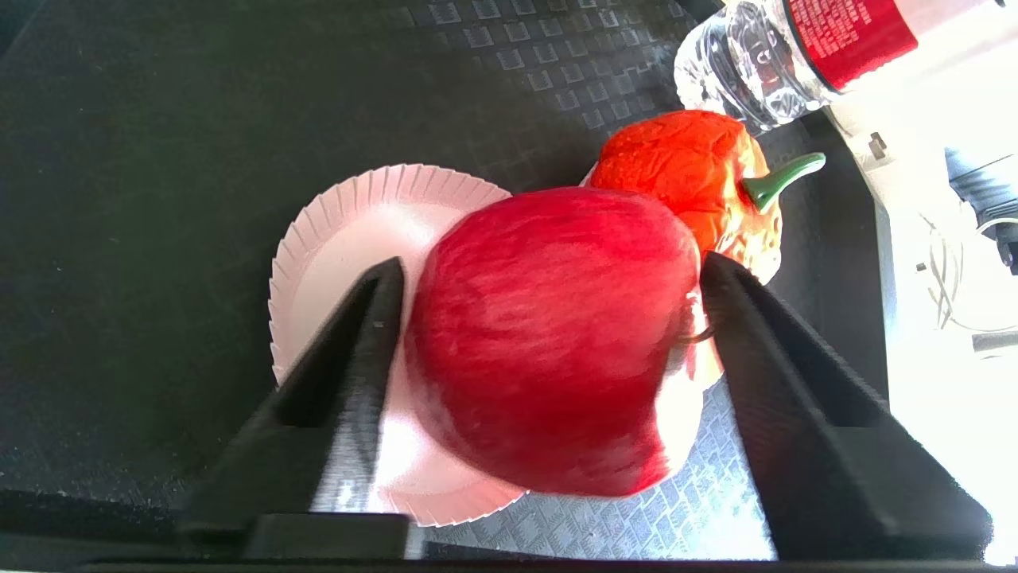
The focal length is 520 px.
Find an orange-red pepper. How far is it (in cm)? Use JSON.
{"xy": [684, 157], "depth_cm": 17.2}
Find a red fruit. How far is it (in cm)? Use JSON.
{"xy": [528, 428], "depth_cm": 9.8}
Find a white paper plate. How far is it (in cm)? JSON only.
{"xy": [383, 216], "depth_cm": 15.8}
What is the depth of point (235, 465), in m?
0.069
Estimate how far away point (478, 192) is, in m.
0.170
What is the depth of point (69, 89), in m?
0.127
